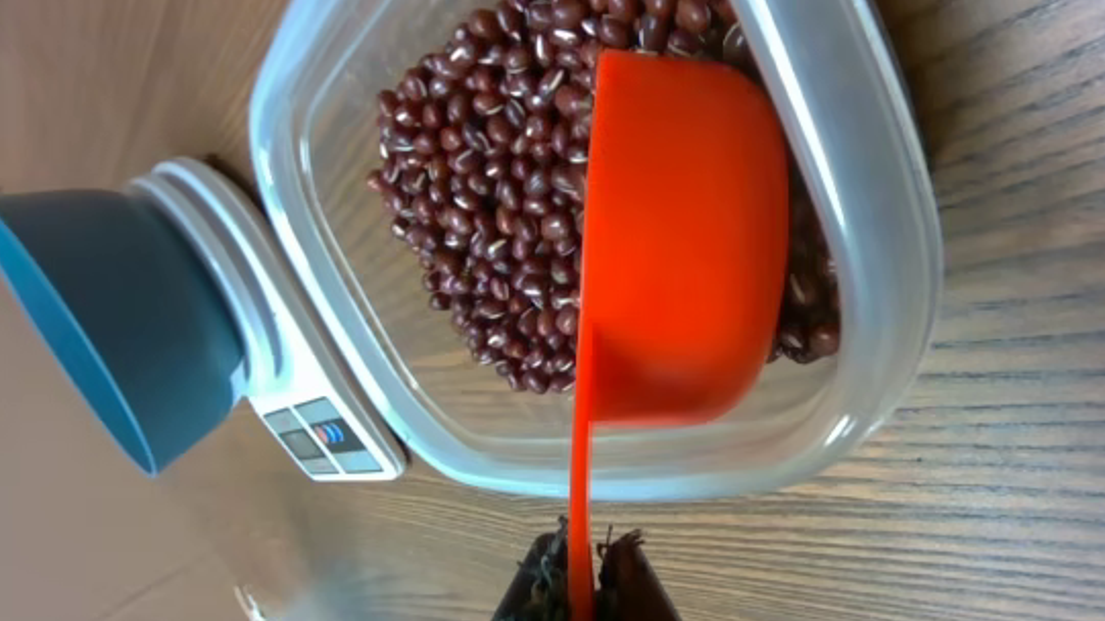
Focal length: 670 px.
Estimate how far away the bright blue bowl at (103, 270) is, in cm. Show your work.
True size ≈ 13.9 cm
Edges: (50, 192), (209, 430)
Size in the image = √((209 - 50)² + (430 - 192)²) = 286 px
Distance from the camera = focal length × true size / size in the image = 670 × 13.9 / 286 = 32.6 cm
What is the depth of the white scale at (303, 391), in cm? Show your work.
True size ≈ 21.4 cm
Edges: (164, 163), (356, 479)
Size in the image = √((356 - 164)² + (479 - 163)²) = 370 px
Distance from the camera = focal length × true size / size in the image = 670 × 21.4 / 370 = 38.8 cm
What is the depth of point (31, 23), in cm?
49.0
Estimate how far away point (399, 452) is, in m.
0.382
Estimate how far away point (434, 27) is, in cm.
14.7
